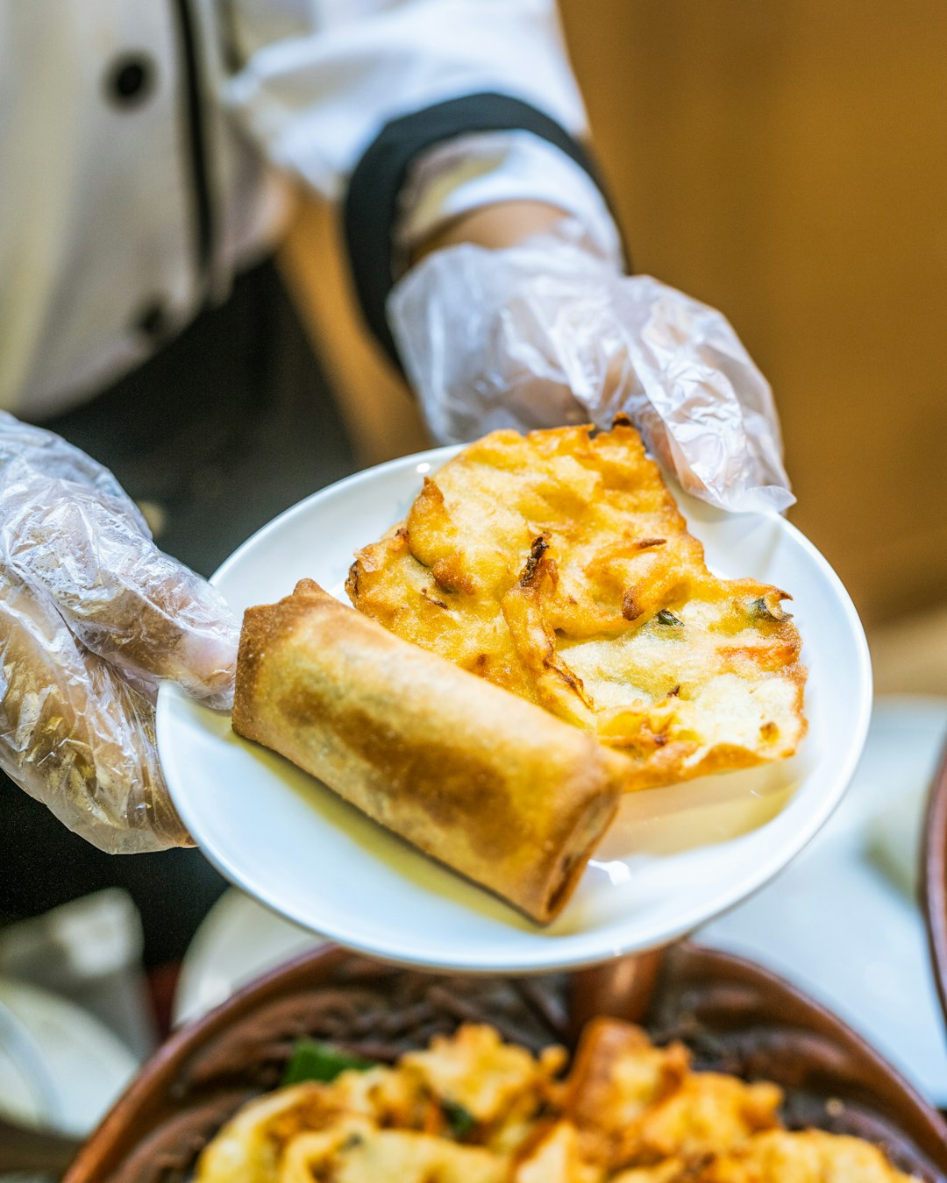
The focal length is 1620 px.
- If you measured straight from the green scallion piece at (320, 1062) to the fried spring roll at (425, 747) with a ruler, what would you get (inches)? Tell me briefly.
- Roughly 7.3 inches.
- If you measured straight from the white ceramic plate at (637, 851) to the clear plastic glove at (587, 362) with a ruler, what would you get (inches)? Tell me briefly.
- Roughly 6.9 inches.
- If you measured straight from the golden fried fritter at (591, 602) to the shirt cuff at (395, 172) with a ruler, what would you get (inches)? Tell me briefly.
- Roughly 9.4 inches.
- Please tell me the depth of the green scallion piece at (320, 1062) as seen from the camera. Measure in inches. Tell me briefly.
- Maybe 21.4 inches.
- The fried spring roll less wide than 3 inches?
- yes
